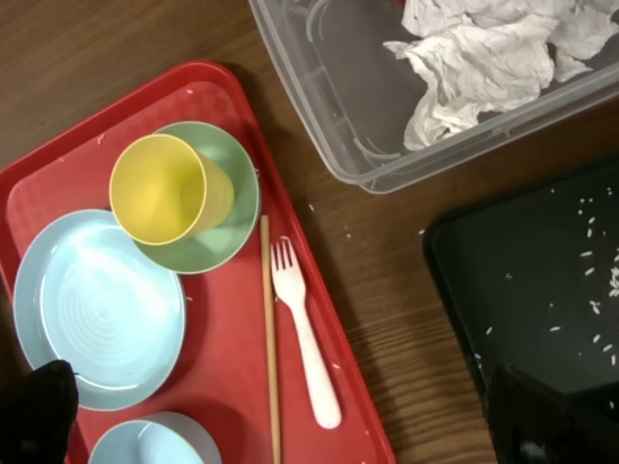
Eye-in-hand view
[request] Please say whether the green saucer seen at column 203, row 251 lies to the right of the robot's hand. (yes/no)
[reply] no
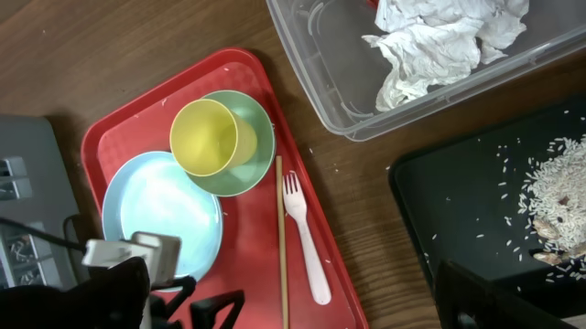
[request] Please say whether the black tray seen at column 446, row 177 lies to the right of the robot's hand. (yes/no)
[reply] yes
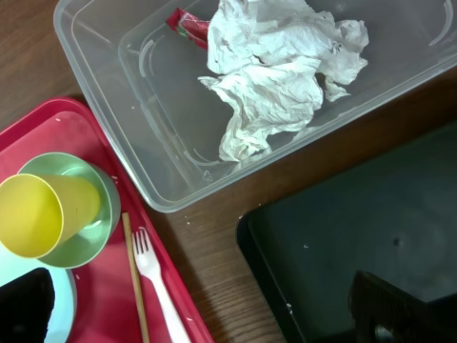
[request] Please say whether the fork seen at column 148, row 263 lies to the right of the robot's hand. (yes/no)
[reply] no
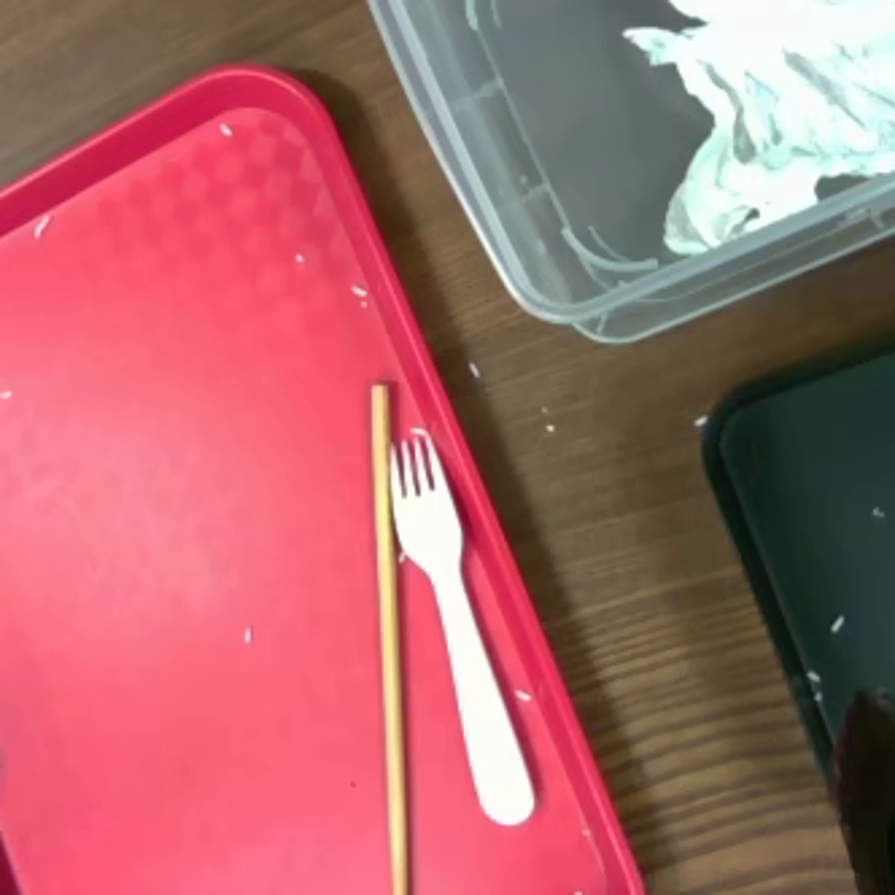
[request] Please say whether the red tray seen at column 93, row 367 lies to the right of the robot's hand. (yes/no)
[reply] no
